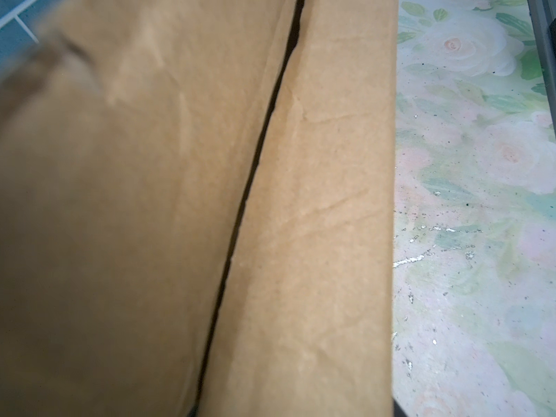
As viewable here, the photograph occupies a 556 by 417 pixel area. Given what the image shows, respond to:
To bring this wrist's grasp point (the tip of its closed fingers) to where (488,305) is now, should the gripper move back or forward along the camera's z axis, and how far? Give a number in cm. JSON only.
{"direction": "forward", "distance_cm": 10.4}

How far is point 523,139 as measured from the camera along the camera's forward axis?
270 millimetres

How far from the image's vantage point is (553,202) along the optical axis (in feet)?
0.758

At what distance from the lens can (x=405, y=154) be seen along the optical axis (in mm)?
281

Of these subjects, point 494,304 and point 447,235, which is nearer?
point 494,304

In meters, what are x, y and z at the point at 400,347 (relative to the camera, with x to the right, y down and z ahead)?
(0.104, 0.110, 0.187)

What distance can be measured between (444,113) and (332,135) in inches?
12.56

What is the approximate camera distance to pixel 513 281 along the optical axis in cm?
20.1

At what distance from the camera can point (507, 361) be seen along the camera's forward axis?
17.3 cm

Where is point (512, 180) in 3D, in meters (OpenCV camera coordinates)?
(0.253, -0.028, 0.248)

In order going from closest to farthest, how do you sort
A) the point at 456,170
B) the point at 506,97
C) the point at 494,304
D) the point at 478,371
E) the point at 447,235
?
the point at 478,371, the point at 494,304, the point at 447,235, the point at 456,170, the point at 506,97

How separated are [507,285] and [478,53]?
0.324m

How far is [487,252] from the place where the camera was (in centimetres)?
21.5

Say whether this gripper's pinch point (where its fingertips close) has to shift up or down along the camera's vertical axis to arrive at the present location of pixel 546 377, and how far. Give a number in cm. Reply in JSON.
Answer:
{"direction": "down", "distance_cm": 6.3}

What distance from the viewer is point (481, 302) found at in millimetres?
196

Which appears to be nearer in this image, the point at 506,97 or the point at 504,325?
the point at 504,325

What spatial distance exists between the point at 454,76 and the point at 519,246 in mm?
238

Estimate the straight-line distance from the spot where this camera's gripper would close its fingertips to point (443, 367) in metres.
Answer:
0.171

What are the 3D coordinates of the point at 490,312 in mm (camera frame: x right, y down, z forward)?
(184, 85, 191)

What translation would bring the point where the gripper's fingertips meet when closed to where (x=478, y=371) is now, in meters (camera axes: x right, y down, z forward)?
(0.159, 0.063, 0.083)

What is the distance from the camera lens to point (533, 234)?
0.716 ft

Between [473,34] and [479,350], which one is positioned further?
[473,34]

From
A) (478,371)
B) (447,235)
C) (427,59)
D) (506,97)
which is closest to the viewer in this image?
(478,371)

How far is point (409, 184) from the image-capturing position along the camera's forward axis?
0.261 meters

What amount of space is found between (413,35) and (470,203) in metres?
0.292

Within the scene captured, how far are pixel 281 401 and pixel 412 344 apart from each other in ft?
0.577

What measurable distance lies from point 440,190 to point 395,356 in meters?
0.169
